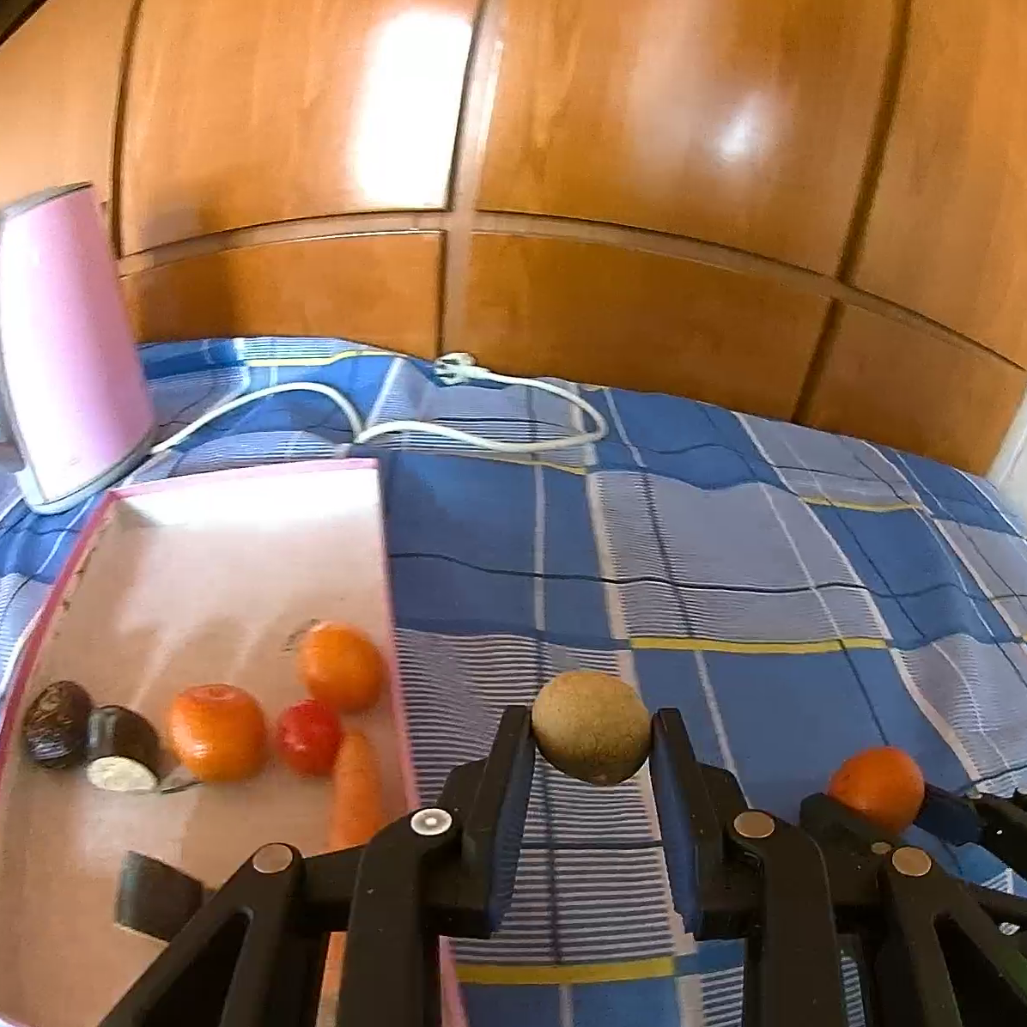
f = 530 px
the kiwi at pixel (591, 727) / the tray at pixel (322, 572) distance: 20.1 cm
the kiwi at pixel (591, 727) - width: 2.6 cm
